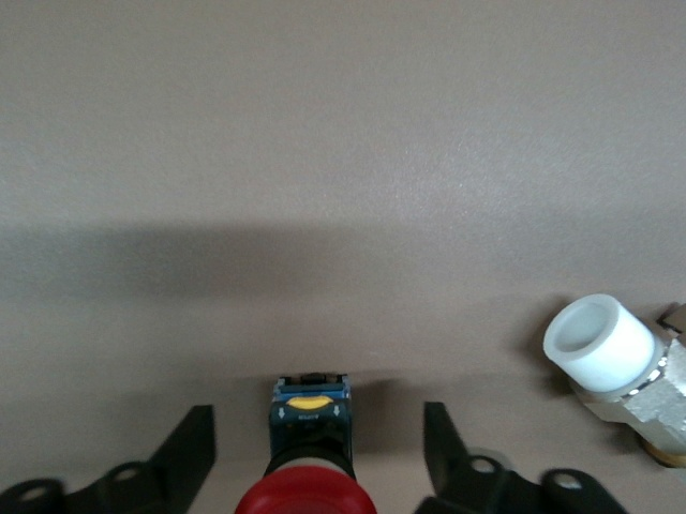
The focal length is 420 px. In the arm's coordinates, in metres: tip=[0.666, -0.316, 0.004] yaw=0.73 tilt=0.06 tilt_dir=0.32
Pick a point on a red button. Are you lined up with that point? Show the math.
Red button: at (301, 489)
Spot straight below the gripper: (320, 418)
Gap right in the picture ≈ -0.004 m
Gap up in the picture ≈ 0.009 m, after correcting for the viewing angle (in raw pixels, the point is below the landing spot)
Picture right, in the arm's axes = (cos(yaw), sin(yaw)) = (cos(0.73), sin(0.73)) = (0.745, 0.667)
Picture up, in the arm's axes = (-sin(yaw), cos(yaw)) = (-0.667, 0.745)
Move = gap right × picture right + gap up × picture up = -0.004 × (0.745, 0.667) + 0.009 × (-0.667, 0.745) = (-0.009, 0.004) m
Goal = tip + move = (0.666, -0.316) + (-0.009, 0.004) = (0.657, -0.312) m
Length of the move = √((-0.009)² + 0.004²) = 0.010 m
Lined up (within 0.02 m)? 0.010 < 0.02, so yes
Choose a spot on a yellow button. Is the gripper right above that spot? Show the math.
Yellow button: at (301, 402)
Spot straight below the gripper: (320, 418)
Gap right in the picture ≈ -0.006 m
Gap up in the picture ≈ 0.012 m
Picture right, in the arm's axes = (cos(yaw), sin(yaw)) = (cos(0.73), sin(0.73)) = (0.745, 0.667)
Picture up, in the arm's axes = (-sin(yaw), cos(yaw)) = (-0.667, 0.745)
Move = gap right × picture right + gap up × picture up = -0.006 × (0.745, 0.667) + 0.012 × (-0.667, 0.745) = (-0.012, 0.005) m
Goal = tip + move = (0.666, -0.316) + (-0.012, 0.005) = (0.654, -0.311) m
Length of the move = √((-0.012)² + 0.005²) = 0.013 m
Lined up (within 0.02 m)? 0.013 < 0.02, so yes
